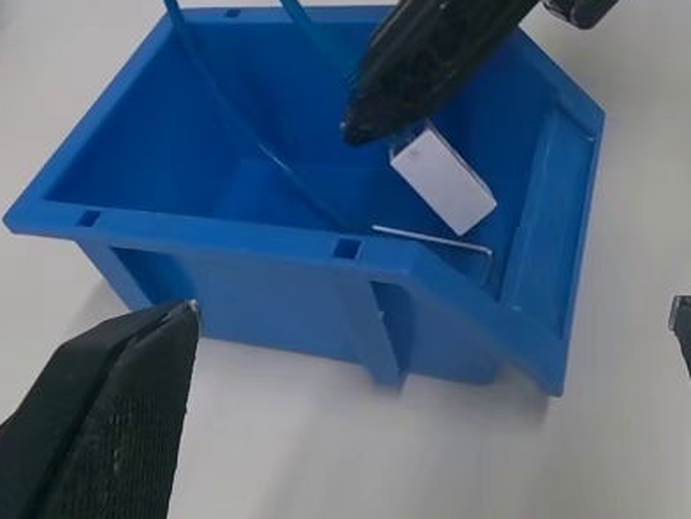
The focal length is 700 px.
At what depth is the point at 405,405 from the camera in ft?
0.84

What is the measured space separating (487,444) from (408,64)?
13.1 centimetres

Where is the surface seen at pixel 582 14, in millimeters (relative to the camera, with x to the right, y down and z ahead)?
(75, -78, 216)

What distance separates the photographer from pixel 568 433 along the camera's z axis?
23.3 centimetres

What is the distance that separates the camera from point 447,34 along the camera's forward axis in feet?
0.72

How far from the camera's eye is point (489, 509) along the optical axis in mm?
225

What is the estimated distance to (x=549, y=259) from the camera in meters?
0.23

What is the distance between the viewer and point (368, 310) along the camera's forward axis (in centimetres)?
21.7

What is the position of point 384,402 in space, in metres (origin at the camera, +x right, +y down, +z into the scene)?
(0.015, 0.053, 0.259)

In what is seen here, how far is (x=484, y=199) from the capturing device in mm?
264

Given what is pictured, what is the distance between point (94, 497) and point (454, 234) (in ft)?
0.77

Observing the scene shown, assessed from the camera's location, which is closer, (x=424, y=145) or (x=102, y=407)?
(x=102, y=407)

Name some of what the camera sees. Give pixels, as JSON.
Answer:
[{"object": "bin", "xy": [208, 204]}]

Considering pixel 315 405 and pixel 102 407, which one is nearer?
pixel 102 407

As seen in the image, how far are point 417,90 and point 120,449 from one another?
0.592ft

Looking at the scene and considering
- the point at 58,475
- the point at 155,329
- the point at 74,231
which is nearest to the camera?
the point at 58,475

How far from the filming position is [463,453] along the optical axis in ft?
0.79

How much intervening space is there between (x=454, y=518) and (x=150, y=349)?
0.17 meters
